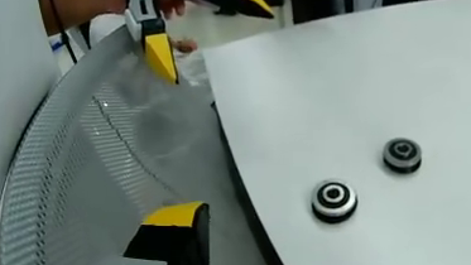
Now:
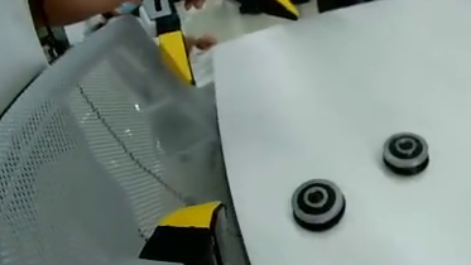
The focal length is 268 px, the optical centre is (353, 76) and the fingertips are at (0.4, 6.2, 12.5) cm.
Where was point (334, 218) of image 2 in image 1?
[348, 212]
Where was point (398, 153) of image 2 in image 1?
[397, 155]
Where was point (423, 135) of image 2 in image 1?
[416, 140]
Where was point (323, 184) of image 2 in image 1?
[339, 183]
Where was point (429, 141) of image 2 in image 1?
[421, 145]
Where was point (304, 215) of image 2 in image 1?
[323, 208]
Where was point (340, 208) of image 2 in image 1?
[353, 204]
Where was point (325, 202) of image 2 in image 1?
[341, 198]
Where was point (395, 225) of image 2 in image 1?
[399, 216]
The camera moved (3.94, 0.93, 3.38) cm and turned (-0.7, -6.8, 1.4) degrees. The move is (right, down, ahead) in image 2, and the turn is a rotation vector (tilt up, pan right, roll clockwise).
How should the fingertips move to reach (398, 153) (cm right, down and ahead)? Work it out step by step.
Match in image 1: (397, 155)
Lens distortion: small
Corrected for the turn = (397, 155) rotated by (0.7, 6.8, -1.4) degrees = (432, 152)
Parallax in x = 432 − 398 = 34 px
Pixels from centre = 432 − 353 = 79 px
Depth = (focal length × move right − pixels from centre × move ahead) ÷ parallax = (268 × 3.94 − 79 × 3.38) ÷ 34 = (1055.92 − 267.02) ÷ 34 = 788.9 ÷ 34 = 23.2 cm
Right of the camera ≈ 4.1 cm
Down from the camera ≈ 6.9 cm
Offset = (right, down, depth) − fingertips = (4.1, 6.9, 23.2) − (0.4, 6.2, 12.5) = (3.7, 0.7, 10.7) cm
Would the fingertips close on that exact spot? no
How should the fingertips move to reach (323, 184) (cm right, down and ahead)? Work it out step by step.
Match in image 1: (339, 183)
Lens distortion: small
Corrected for the turn = (339, 183) rotated by (0.7, 6.8, -1.4) degrees = (373, 179)
Parallax in x = 373 − 323 = 50 px
Pixels from centre = 373 − 353 = 20 px
Depth = (focal length × move right − pixels from centre × move ahead) ÷ parallax = (268 × 3.94 − 20 × 3.38) ÷ 50 = (1055.92 − 67.6) ÷ 50 = 988.32 ÷ 50 = 19.8 cm
Right of the camera ≈ -2.3 cm
Down from the camera ≈ 8.5 cm
Offset = (right, down, depth) − fingertips = (-2.3, 8.5, 19.8) − (0.4, 6.2, 12.5) = (-2.7, 2.3, 7.3) cm
Would the fingertips close on that exact spot? no
